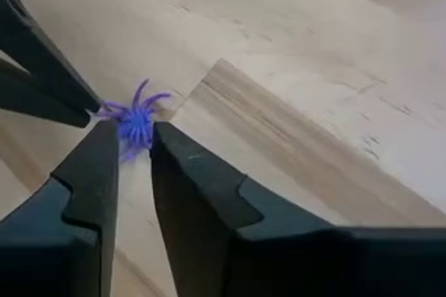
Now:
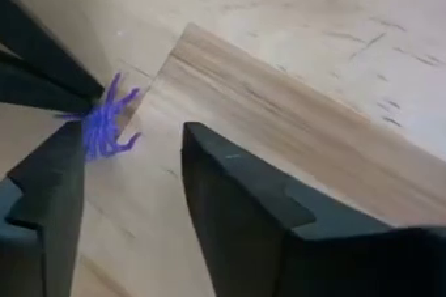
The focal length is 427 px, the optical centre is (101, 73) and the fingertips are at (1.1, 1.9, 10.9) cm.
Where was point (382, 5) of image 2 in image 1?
[373, 64]
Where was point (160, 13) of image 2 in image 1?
[197, 48]
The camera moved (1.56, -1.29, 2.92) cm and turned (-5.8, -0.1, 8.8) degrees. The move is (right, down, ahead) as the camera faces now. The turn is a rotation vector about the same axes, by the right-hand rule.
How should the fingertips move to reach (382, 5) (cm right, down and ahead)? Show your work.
In image 1: (373, 64)
Lens distortion: small
With the camera's turn undone = (373, 64) rotated by (5.8, 0.1, -8.8) degrees = (369, -22)
Disparity in y = -22 - 5 = -27 px
Pixels from centre = -22 - 73 = -95 px
Depth = (focal length * move down - pixels from centre * move ahead) / disparity = (427 * (-1.29) - (-95) * 2.92) / (-27) = (-550.83 - (-277.4)) / (-27) = -273.43 / (-27) = 10.1 cm
Right of the camera = (x - centre x) * depth / focal length = (382 - 101) * 10.1 / 427 = 6.6 cm
Down from the camera = (y - centre y) * depth / focal length = (5 - 73) * 10.1 / 427 = -1.6 cm
Offset = (right, down, depth) - fingertips = (6.6, -1.6, 10.1) - (1.1, 1.9, 10.9) = (5.5, -3.5, -0.8) cm
Between the fingers? no
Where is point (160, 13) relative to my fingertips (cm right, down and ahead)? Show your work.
In image 1: (197, 48)
Lens distortion: small
With the camera's turn undone = (197, 48) rotated by (5.8, 0.1, -8.8) degrees = (191, -10)
Disparity in x = 191 - 160 = 31 px
Pixels from centre = 191 - 101 = 90 px
Depth = (focal length * move right - pixels from centre * move ahead) / disparity = (427 * 1.56 - 90 * 2.92) / 31 = (666.12 - 262.8) / 31 = 403.32 / 31 = 13.0 cm
Right of the camera = (x - centre x) * depth / focal length = (160 - 101) * 13.0 / 427 = 1.8 cm
Down from the camera = (y - centre y) * depth / focal length = (13 - 73) * 13.0 / 427 = -1.8 cm
Offset = (right, down, depth) - fingertips = (1.8, -1.8, 13.0) - (1.1, 1.9, 10.9) = (0.7, -3.7, 2.1) cm
Between the fingers? no
